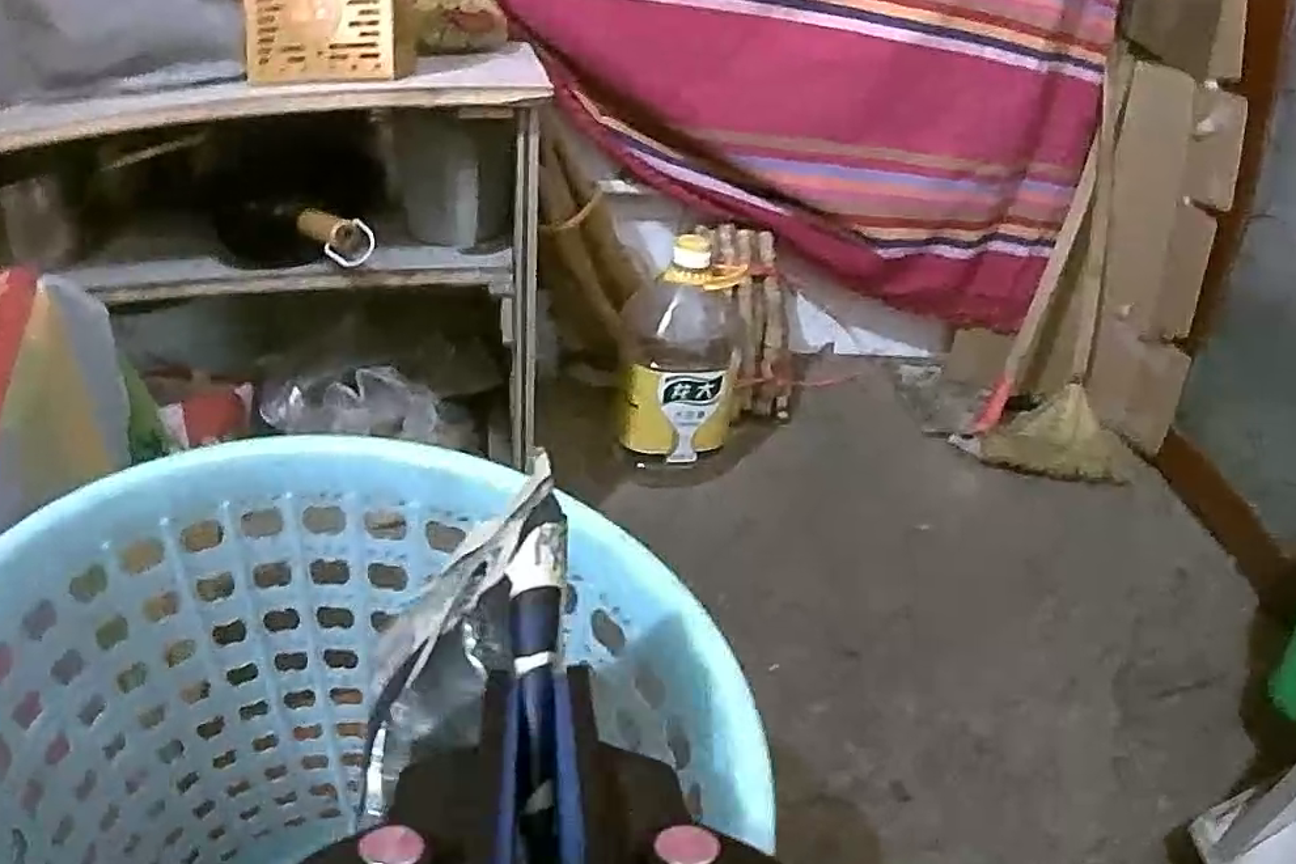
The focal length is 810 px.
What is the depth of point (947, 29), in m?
0.94
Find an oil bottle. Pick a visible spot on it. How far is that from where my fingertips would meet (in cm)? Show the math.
Where the fingertips would meet: pixel (534, 702), depth ~ 12.9 cm
Oil bottle: pixel (681, 320), depth ~ 101.2 cm
Ahead = object depth - fingertip depth = 101.2 - 12.9 = 88.3 cm
Right of the fingertips ~ 19.6 cm
Down from the fingertips ~ -24.2 cm
Straight-line distance = sqrt(ahead**2 + right**2 + down**2) = sqrt(88.3**2 + 19.6**2 + (-24.2)**2) = 93.6 cm
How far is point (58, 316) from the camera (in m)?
0.46
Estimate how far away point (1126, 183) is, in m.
1.07
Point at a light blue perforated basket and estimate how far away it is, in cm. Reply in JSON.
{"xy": [128, 698], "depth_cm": 28.2}
